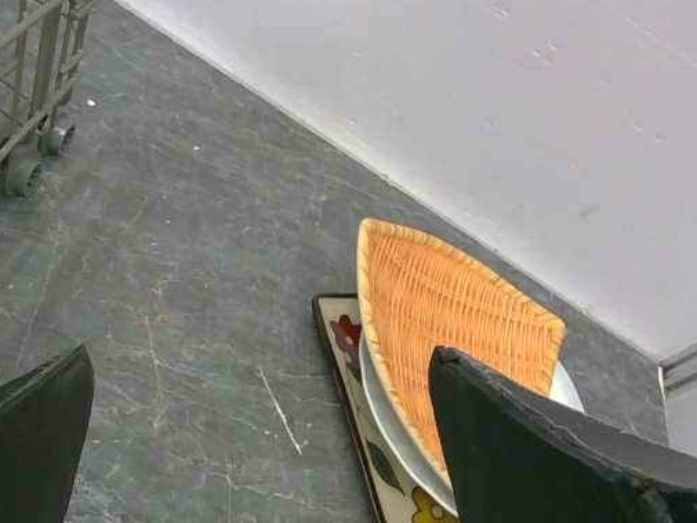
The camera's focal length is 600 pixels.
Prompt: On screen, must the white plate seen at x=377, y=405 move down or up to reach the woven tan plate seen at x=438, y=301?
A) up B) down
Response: A

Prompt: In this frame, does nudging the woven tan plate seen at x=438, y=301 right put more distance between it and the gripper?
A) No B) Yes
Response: B

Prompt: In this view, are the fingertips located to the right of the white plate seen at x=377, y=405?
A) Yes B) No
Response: B

